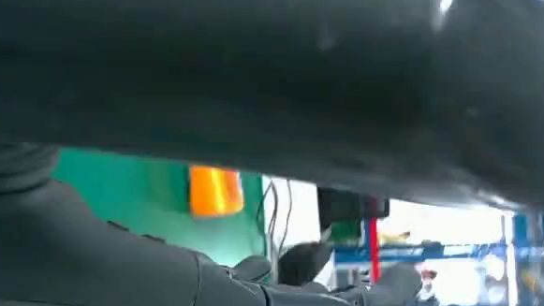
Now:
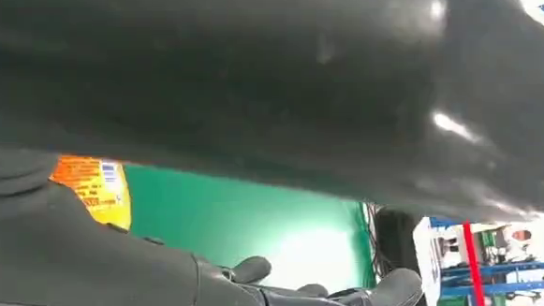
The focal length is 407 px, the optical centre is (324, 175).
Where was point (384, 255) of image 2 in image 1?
hidden
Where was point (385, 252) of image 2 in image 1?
hidden
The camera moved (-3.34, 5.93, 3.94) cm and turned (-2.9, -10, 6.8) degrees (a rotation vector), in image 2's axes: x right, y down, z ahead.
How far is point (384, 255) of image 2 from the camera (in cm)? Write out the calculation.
Same point in image 1: hidden, so can't triangulate
Estimated depth ≈ 98.0 cm
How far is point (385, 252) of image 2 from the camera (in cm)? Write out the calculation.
Same point in image 1: hidden, so can't triangulate
Estimated depth ≈ 98.2 cm
